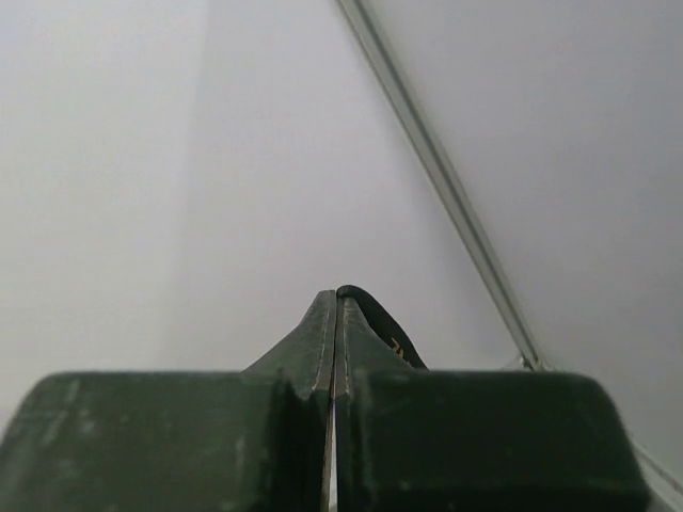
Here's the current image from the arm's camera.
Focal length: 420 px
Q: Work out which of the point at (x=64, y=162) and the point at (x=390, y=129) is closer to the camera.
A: Of the point at (x=64, y=162) and the point at (x=390, y=129), the camera is closer to the point at (x=64, y=162).
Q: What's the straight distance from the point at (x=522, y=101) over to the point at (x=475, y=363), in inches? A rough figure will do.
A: The distance separating the point at (x=522, y=101) and the point at (x=475, y=363) is roughly 22 inches.
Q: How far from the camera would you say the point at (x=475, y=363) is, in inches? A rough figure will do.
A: Seen from the camera, the point at (x=475, y=363) lies at a depth of 32 inches.
